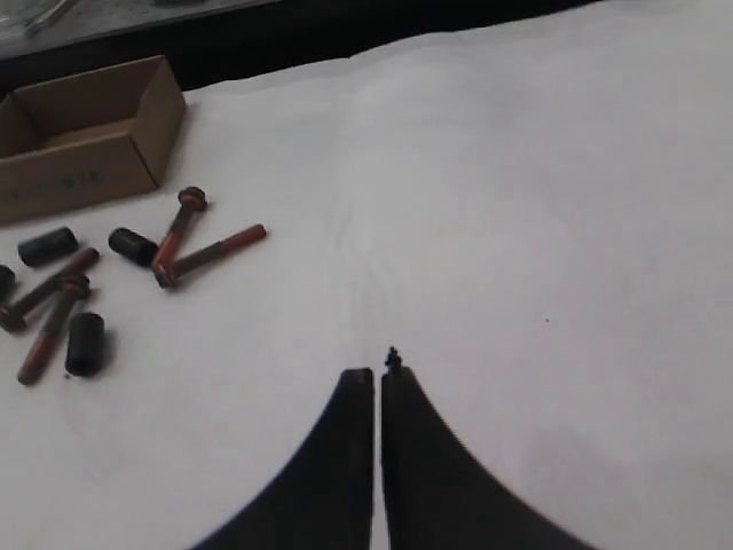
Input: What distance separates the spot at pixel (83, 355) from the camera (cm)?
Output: I'd say 31.8 cm.
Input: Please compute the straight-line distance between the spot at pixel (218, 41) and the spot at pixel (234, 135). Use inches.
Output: Just about 5.8 in.
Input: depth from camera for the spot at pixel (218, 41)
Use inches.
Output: About 23.5 in.
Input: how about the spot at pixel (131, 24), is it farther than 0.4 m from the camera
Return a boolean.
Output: true
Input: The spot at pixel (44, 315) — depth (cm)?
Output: The depth is 37.1 cm.
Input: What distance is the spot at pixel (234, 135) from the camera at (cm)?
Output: Maybe 51.3 cm.
